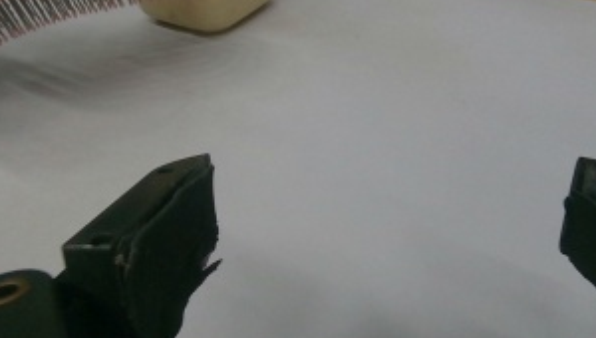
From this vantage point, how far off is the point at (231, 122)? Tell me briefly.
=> Around 238 mm.
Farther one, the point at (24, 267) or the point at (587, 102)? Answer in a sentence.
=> The point at (587, 102) is farther.
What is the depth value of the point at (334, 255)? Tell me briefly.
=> About 171 mm.
